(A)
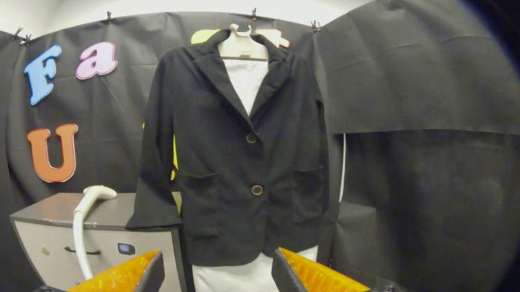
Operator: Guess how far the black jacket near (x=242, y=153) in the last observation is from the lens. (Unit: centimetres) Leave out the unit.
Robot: 46.0
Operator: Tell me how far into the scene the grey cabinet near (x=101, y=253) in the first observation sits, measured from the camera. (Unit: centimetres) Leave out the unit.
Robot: 33.9
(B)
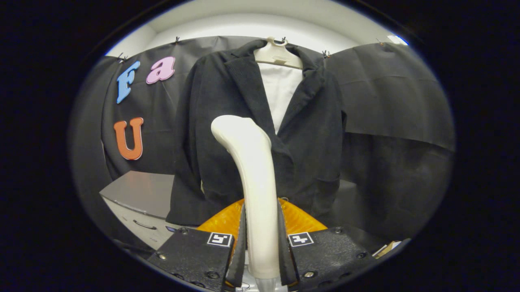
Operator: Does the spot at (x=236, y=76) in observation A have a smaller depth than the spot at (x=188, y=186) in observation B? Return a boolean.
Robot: False
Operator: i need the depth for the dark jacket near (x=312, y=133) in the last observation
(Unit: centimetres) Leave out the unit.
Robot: 26.9
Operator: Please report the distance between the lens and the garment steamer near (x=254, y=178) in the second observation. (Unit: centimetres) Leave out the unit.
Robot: 11.4
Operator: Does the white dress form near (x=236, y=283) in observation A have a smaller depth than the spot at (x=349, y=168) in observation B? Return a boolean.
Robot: True
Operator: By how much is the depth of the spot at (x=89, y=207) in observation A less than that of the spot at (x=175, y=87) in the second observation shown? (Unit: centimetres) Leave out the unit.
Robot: 11.4
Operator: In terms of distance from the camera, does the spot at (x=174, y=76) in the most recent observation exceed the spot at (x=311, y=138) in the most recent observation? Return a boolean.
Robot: True
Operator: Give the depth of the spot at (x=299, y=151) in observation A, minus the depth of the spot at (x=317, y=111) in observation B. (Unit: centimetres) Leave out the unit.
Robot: 24.2
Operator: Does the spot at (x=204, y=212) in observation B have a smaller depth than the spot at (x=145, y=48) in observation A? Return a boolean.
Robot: True
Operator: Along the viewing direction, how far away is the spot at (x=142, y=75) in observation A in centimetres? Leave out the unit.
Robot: 77.0
